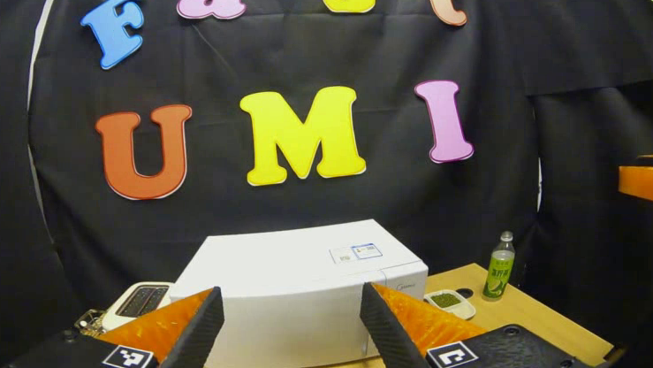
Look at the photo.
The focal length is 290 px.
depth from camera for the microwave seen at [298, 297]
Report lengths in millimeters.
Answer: 357
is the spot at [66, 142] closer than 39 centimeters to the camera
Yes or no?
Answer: no
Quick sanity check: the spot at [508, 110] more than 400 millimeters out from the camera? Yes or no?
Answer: yes
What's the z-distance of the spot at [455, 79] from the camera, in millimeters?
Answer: 804
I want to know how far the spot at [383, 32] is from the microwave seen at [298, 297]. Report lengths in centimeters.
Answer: 87.0
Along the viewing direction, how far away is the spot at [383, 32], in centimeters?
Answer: 77.8
